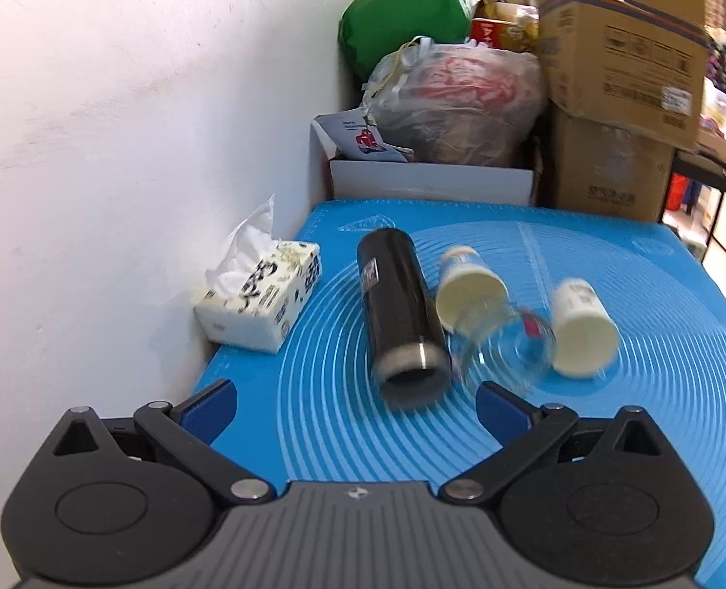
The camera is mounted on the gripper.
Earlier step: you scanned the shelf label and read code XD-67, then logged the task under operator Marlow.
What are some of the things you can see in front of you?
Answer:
Tissue box, black flask, cups, bags, cardboard boxes
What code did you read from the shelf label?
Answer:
XD-67
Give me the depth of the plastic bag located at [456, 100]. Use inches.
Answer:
23.3 in
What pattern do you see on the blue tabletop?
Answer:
Thin white curved lines
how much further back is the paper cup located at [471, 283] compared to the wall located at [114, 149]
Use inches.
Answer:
4.1 in
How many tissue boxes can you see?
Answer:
One
